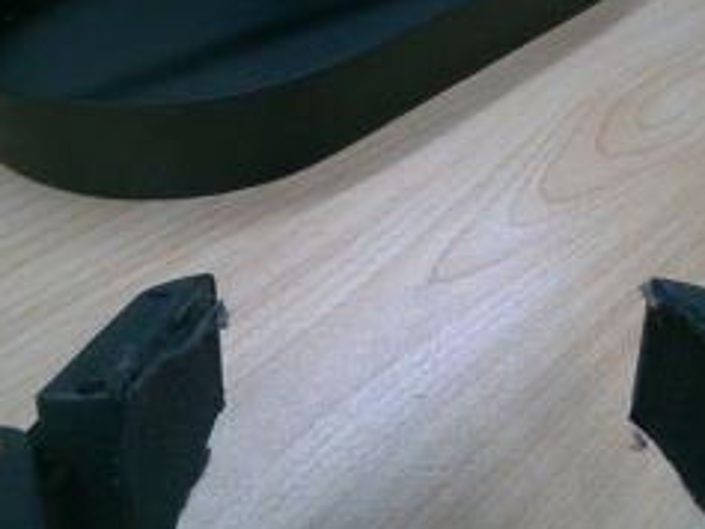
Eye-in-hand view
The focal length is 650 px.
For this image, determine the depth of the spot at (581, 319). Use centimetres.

approximately 15.4 cm

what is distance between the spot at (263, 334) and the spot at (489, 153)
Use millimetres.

approximately 92 mm

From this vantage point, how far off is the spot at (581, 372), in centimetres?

approximately 14.4 cm

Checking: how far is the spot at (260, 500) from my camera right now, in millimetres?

approximately 125 mm

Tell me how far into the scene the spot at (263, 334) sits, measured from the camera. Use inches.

approximately 6.0 in

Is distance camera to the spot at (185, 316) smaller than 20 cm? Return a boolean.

true

